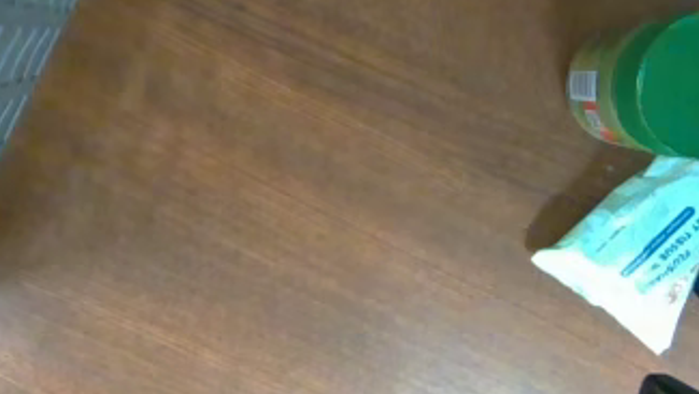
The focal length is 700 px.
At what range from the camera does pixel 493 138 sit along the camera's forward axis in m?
0.40

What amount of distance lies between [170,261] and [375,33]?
17.3cm

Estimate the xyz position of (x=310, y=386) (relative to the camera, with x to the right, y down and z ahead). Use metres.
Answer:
(-0.024, 0.111, 0.414)

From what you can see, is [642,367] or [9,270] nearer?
[9,270]

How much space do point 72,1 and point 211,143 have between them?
0.10 m

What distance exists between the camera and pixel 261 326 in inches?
16.01

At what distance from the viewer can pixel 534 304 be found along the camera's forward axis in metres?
0.41

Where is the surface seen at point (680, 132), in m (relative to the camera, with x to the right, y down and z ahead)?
(0.145, -0.029, 0.318)

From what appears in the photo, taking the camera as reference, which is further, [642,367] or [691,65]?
[642,367]

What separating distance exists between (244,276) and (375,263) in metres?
0.08

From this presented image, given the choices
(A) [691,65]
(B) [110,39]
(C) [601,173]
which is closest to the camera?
(A) [691,65]

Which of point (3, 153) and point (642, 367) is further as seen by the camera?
point (642, 367)

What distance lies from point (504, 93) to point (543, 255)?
9.2cm

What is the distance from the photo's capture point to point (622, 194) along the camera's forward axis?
39.4cm

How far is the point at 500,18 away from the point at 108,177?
0.24 metres

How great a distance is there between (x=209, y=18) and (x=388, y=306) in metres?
0.19

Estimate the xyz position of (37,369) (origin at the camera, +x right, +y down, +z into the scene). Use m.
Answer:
(-0.186, 0.102, 0.403)

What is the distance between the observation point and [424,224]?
40.3cm

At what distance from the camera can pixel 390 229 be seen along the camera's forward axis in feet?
1.32

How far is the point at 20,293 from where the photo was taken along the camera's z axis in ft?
1.30

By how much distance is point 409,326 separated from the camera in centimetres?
41.2

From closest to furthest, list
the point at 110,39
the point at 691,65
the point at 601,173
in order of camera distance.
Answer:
the point at 691,65 → the point at 110,39 → the point at 601,173

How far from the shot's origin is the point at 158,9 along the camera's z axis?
0.38 metres
